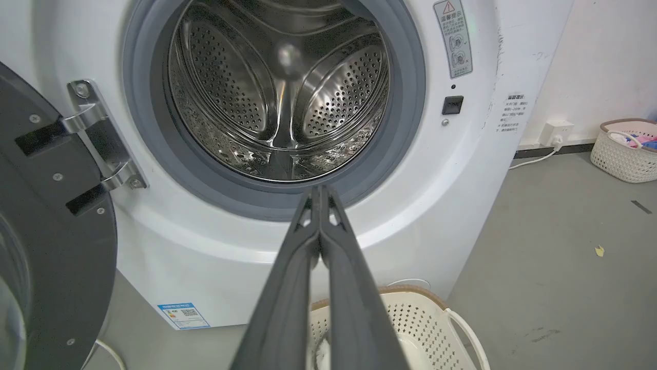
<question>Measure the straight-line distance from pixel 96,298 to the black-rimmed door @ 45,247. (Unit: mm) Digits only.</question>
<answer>93</answer>
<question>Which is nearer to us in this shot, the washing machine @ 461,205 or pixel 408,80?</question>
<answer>pixel 408,80</answer>
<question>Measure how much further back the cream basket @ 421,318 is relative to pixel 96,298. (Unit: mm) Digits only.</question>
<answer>184</answer>
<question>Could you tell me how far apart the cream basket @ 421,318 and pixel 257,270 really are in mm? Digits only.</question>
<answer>324</answer>
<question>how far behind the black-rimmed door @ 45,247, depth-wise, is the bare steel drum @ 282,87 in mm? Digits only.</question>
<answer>416</answer>
